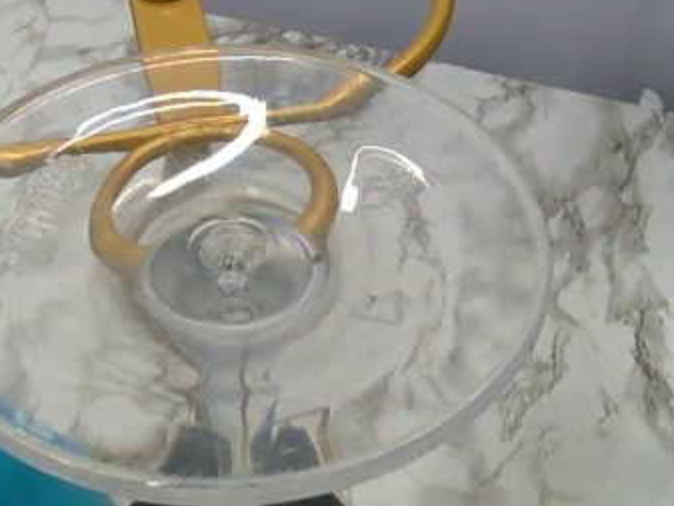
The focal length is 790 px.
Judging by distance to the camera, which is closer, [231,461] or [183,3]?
[231,461]

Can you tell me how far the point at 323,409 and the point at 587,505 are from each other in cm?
38.1

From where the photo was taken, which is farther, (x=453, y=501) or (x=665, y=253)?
(x=665, y=253)

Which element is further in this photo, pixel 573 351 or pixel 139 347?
pixel 573 351

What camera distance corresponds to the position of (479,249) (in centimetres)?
11.3

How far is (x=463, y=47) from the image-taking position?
2.347ft

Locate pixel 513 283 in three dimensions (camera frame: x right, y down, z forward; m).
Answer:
(0.024, 0.004, 0.109)

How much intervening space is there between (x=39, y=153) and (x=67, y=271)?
0.071ft

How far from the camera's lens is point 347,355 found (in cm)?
10.4

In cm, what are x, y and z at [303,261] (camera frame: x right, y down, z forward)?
(-0.5, 0.1, 11.4)

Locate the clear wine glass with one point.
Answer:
(223,279)

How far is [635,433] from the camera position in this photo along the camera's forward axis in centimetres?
46.2

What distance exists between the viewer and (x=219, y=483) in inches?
3.46

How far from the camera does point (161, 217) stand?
11.7cm

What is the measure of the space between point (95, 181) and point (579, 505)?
387 millimetres

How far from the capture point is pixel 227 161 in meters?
0.124

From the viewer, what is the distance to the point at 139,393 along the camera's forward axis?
98mm
